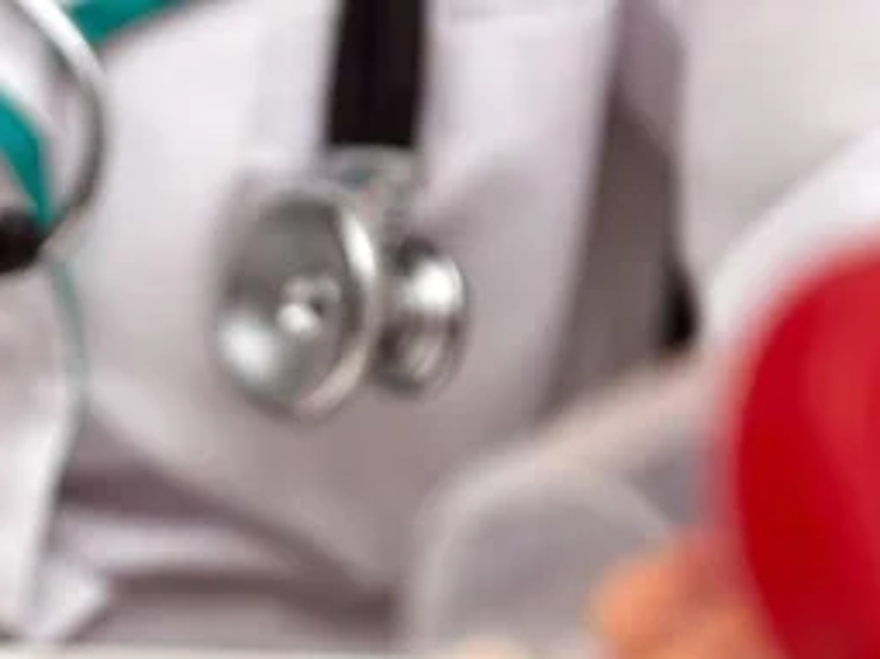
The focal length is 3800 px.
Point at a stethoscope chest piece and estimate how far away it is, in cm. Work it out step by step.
Position in the image: (336, 305)
Endpoints: (222, 288), (464, 326)
Size in the image = sqrt((464 - 222)^2 + (326 - 288)^2) = 245 px
Physical size: about 4.8 cm
Depth = focal length * physical size / size in the image = 3800 * 4.8 / 245 = 74.4 cm
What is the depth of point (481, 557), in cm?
48.5
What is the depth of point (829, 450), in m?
0.412
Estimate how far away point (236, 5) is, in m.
0.783
